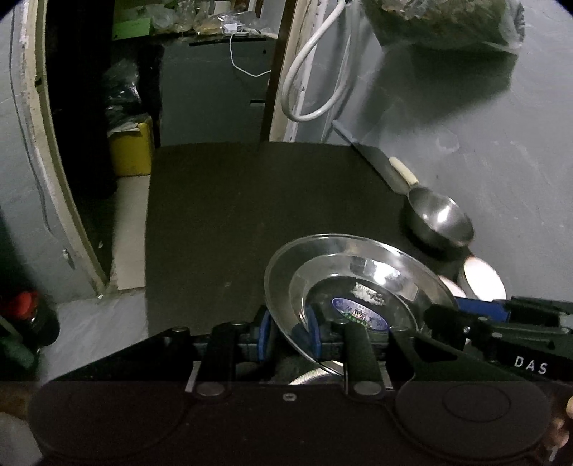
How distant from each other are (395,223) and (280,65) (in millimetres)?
588

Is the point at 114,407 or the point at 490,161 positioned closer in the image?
the point at 114,407

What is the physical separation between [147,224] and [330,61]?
63.6 cm

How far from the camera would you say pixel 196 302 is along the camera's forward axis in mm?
243

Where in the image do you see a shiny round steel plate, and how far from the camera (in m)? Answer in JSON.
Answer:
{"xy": [358, 283], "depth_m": 0.213}

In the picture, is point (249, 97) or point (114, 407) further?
point (249, 97)

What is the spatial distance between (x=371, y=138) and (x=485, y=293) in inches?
17.77

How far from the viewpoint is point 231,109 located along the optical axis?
0.982 meters

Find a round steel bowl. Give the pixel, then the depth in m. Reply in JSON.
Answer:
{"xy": [441, 222], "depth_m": 0.387}

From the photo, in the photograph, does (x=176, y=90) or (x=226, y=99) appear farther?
(x=226, y=99)

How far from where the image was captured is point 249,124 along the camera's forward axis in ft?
3.514

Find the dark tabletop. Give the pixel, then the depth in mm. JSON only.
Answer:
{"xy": [251, 215], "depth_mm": 340}

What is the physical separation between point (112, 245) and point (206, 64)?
3.093 ft

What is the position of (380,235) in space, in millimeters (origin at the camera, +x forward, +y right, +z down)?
(366, 129, -16)

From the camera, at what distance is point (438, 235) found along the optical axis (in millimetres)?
320

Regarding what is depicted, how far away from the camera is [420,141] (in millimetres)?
463

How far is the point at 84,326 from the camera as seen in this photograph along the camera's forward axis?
2.741 feet

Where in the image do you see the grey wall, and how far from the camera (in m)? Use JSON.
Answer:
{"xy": [484, 143], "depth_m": 0.335}

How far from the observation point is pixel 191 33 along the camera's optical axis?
1.098 meters

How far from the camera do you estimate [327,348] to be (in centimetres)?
9.8

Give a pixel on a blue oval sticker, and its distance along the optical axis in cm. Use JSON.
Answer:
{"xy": [359, 313], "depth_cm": 19.5}

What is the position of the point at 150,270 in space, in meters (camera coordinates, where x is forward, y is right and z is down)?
(0.255, -0.147, 0.026)
